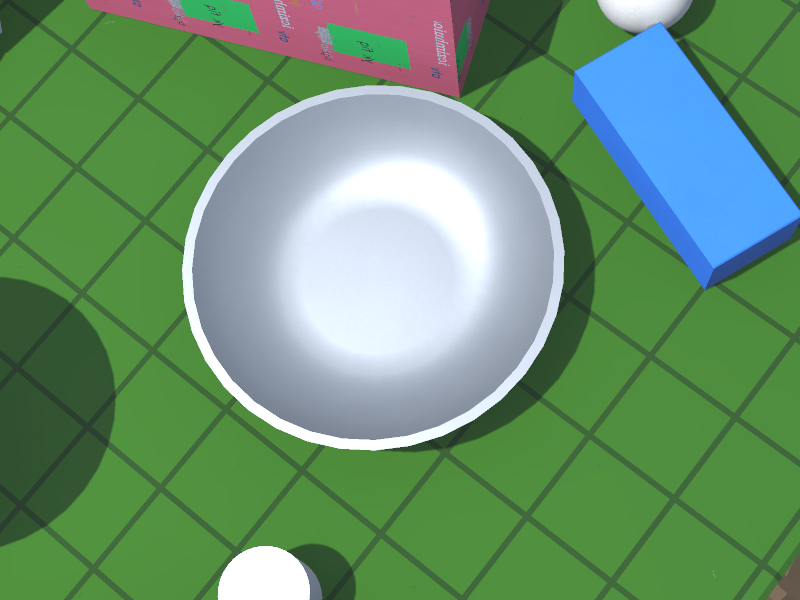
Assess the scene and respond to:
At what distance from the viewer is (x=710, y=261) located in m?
0.397

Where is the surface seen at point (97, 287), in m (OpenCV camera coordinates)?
(-0.096, -0.004, 0.434)

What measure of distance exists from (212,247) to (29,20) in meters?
0.115

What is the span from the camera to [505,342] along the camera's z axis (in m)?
0.404

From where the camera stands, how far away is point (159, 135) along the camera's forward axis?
1.468 feet

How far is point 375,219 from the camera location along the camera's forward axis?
1.405 ft

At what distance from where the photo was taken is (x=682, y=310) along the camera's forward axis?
416mm

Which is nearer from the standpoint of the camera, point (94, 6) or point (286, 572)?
point (286, 572)

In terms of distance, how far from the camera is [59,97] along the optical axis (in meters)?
0.455

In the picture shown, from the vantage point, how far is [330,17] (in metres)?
0.414

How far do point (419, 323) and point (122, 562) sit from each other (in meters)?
0.114

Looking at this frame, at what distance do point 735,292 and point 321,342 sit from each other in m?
0.127

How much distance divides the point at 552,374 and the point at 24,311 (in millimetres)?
167

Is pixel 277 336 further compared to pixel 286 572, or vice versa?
pixel 277 336

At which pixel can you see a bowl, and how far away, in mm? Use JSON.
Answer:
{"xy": [373, 267], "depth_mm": 424}

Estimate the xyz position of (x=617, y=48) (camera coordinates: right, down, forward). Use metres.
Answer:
(0.066, -0.077, 0.419)

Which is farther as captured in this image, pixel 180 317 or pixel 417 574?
pixel 180 317

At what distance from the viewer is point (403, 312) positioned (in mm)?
419
